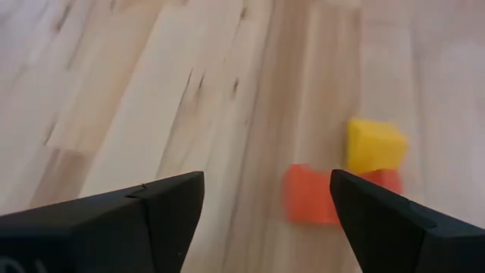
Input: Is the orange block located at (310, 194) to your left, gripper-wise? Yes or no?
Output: No
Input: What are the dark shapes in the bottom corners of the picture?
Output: They are the fingers of the gripper.
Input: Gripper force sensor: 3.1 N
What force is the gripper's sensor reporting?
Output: The gripper's force sensor reads 3.1 N.
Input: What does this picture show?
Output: A blurry close view of a red block and a yellow block on a wooden surface, with dark gripper fingers at the bottom edge.
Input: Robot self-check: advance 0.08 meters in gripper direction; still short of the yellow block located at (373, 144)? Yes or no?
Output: No
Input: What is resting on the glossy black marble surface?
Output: The surface is wooden, not black marble.
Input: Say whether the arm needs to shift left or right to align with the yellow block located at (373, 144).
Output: Right, that's it.
